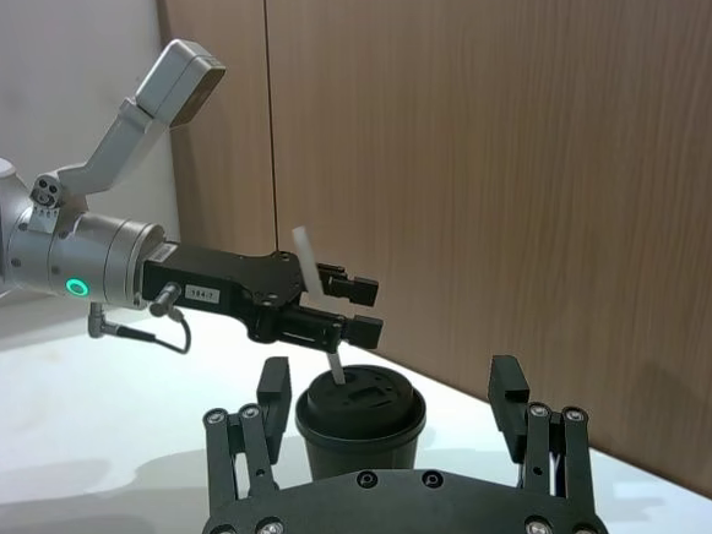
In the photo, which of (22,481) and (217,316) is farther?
(217,316)

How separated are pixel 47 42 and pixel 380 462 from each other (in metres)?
0.861

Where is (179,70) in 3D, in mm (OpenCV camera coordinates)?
(-95, -107, 261)

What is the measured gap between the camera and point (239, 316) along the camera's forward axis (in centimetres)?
29.6

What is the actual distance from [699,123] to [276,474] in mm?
418

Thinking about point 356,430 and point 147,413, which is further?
point 147,413

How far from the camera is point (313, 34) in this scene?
589 millimetres

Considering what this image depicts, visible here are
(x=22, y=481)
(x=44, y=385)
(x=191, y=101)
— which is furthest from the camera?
(x=44, y=385)

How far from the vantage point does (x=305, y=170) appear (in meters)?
0.657

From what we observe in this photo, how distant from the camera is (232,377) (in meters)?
0.574

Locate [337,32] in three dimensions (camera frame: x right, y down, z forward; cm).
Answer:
(-2.1, -27.2, 55.8)

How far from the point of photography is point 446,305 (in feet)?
1.726

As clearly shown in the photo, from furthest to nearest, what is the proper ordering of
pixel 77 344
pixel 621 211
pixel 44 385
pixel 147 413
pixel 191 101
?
pixel 77 344
pixel 44 385
pixel 147 413
pixel 621 211
pixel 191 101

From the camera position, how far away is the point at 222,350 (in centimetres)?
64.7

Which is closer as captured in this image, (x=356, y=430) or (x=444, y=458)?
(x=356, y=430)

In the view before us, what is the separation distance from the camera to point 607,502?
364mm

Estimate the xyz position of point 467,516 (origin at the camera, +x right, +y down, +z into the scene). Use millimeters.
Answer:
(25, 55, 105)

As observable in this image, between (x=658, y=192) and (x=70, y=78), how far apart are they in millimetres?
886

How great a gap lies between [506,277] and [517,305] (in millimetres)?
29

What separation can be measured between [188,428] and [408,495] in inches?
16.52

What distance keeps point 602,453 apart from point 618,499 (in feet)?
0.203

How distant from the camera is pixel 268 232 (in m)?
0.756

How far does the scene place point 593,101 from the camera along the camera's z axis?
373mm
